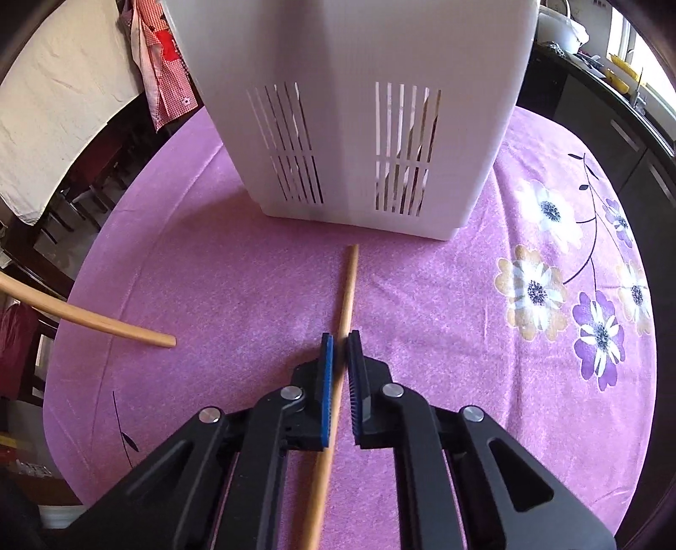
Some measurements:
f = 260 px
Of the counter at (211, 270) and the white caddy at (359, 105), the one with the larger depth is the counter.
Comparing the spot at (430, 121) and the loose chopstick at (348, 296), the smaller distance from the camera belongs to the spot at (430, 121).
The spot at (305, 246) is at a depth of 158 mm.
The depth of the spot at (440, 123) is 79 mm.
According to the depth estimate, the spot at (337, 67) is 68 mm from the camera.
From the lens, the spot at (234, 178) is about 199 mm away.
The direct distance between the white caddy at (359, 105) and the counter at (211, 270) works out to 133 mm.
